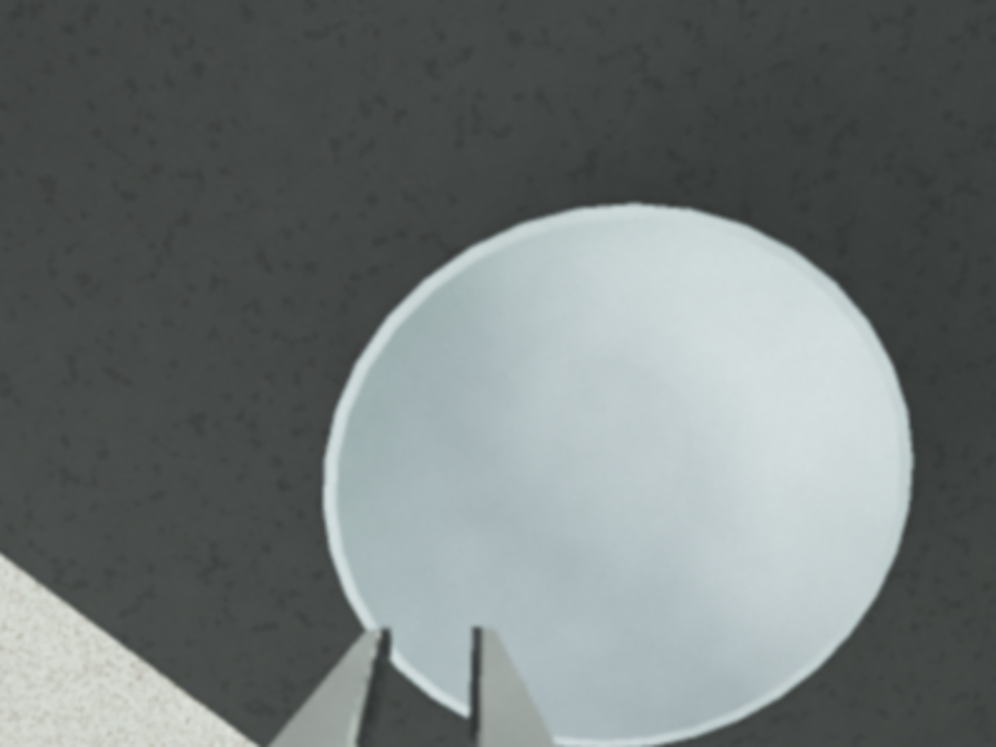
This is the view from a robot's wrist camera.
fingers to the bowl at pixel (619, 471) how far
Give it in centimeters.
It measures 13.5 centimetres.
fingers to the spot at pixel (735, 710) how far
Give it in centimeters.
It measures 14.0 centimetres.
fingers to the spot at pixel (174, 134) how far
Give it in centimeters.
It measures 17.2 centimetres.
